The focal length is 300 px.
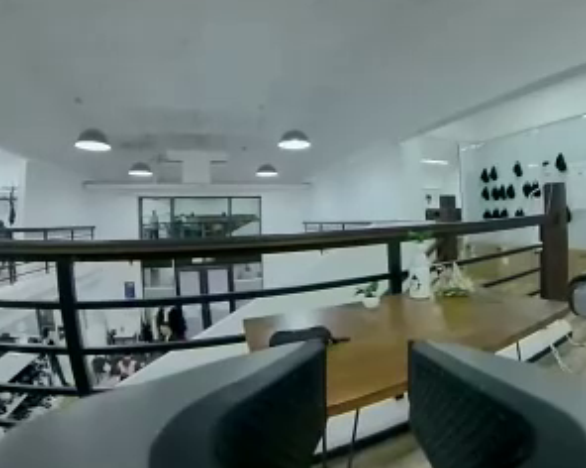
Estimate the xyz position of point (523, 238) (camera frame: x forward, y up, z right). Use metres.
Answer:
(3.617, -0.149, 3.411)

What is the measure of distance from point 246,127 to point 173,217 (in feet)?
8.276

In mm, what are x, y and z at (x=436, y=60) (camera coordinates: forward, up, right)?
(2701, 1935, 1519)

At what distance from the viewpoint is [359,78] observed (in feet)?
13.320

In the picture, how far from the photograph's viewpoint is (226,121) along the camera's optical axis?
5.483 meters

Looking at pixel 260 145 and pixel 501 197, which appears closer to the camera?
pixel 501 197

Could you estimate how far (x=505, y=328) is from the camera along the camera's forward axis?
69.5 centimetres

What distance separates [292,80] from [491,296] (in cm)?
417.5

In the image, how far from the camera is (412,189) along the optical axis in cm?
398.6

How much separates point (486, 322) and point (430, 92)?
9.792 ft

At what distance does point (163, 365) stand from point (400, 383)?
238.4 cm

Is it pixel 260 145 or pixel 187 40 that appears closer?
pixel 187 40

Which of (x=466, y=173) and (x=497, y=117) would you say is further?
(x=466, y=173)

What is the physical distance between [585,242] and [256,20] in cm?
505.1

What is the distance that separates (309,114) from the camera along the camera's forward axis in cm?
520.5

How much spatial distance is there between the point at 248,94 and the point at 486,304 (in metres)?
4.657

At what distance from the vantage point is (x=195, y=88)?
4.349 m

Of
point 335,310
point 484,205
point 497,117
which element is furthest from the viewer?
point 484,205

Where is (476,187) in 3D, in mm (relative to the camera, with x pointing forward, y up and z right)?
(4543, 793, 3198)

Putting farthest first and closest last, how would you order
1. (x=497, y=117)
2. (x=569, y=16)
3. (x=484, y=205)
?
(x=484, y=205) > (x=497, y=117) > (x=569, y=16)

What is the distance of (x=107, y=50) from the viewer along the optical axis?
3289mm

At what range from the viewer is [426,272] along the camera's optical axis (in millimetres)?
1093

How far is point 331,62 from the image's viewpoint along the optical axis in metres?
3.732
